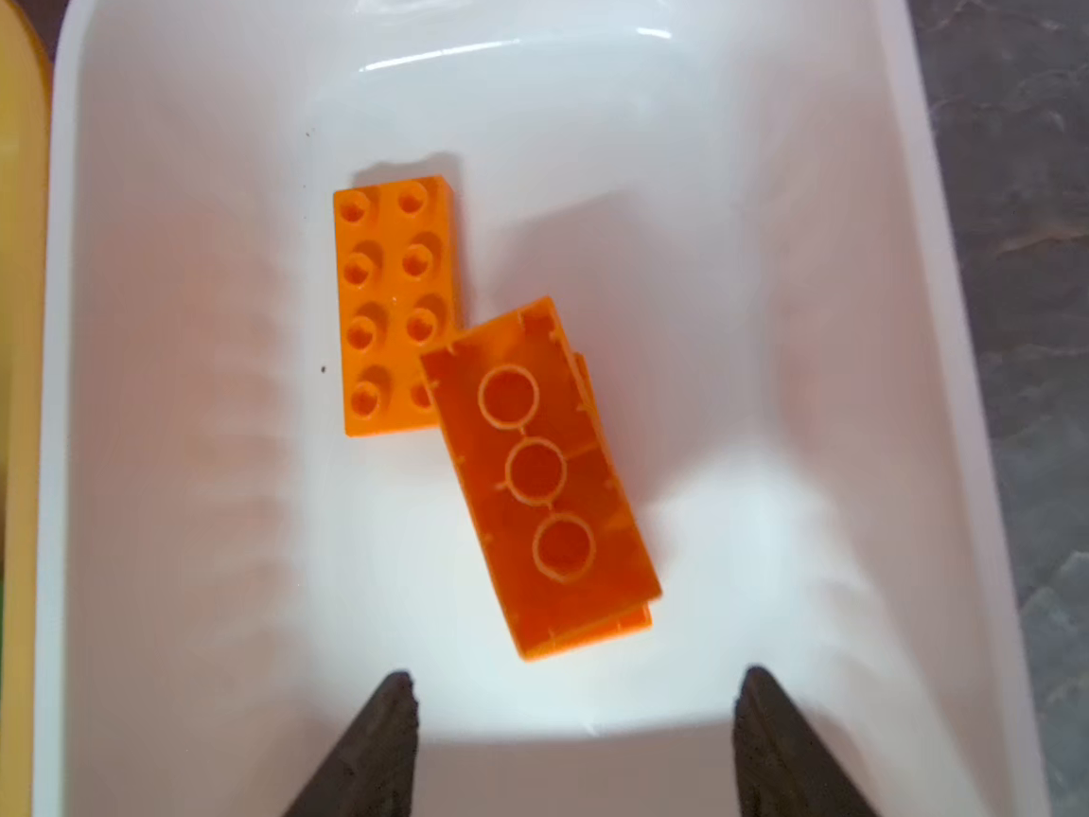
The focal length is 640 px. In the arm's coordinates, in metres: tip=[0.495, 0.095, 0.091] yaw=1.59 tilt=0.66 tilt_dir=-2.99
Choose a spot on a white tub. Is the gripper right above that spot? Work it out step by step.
White tub: pixel (574, 5)
Where the gripper would land: (578, 647)
Error right in the image: about -0.001 m
Error up in the image: about 0.150 m
Image right, in the arm's axes = (cos(yaw), sin(yaw)) = (cos(1.59), sin(1.59)) = (-0.019, 1.000)
Image up, in the arm's axes = (-sin(yaw), cos(yaw)) = (-1.000, -0.019)
Move = error right * image right + error up * image up = -0.001 * (-0.019, 1.000) + 0.150 * (-1.000, -0.019) = (-0.150, -0.004) m
New position = tip + move = (0.495, 0.095) + (-0.150, -0.004) = (0.345, 0.091) m
Distance to move = sqrt((-0.150)^2 + (-0.004)^2) = 0.150 m
Lined up (within 0.02 m)? 0.150 >= 0.02, so no
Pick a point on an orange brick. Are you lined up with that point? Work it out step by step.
Orange brick: pixel (392, 222)
Where the gripper would land: (578, 647)
Error right in the image: about -0.051 m
Error up in the image: about 0.095 m
Image right, in the arm's axes = (cos(yaw), sin(yaw)) = (cos(1.59), sin(1.59)) = (-0.019, 1.000)
Image up, in the arm's axes = (-sin(yaw), cos(yaw)) = (-1.000, -0.019)
Move = error right * image right + error up * image up = -0.051 * (-0.019, 1.000) + 0.095 * (-1.000, -0.019) = (-0.094, -0.053) m
New position = tip + move = (0.495, 0.095) + (-0.094, -0.053) = (0.401, 0.042) m
Distance to move = sqrt((-0.094)^2 + (-0.053)^2) = 0.108 m
Lined up (within 0.02 m)? 0.108 >= 0.02, so no
